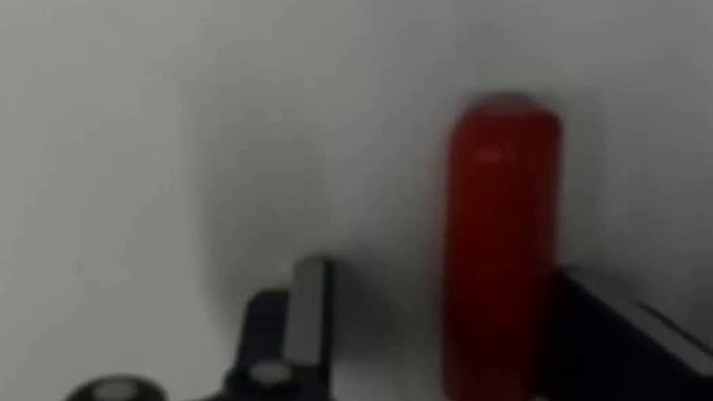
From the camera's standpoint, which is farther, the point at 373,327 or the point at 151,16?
the point at 373,327

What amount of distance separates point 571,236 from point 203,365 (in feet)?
0.219

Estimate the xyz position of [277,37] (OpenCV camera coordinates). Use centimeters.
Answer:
(-1.2, -2.5, 15.3)

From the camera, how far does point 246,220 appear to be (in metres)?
0.164

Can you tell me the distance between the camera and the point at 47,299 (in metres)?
0.168

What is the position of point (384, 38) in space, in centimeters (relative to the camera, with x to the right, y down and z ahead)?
(0.4, -2.5, 15.3)

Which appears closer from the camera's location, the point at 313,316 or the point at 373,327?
the point at 313,316

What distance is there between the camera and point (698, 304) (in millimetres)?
171

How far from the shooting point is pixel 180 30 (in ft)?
0.499

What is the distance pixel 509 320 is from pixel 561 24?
0.149 feet

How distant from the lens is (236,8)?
0.151 m

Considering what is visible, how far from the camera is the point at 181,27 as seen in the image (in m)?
0.152

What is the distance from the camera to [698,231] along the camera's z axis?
0.166m

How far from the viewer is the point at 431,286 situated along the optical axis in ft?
0.554

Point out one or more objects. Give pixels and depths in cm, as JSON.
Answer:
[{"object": "pen", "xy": [503, 251], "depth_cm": 15.0}]

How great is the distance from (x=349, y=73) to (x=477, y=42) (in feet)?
0.066

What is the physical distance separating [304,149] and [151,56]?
2.8 centimetres
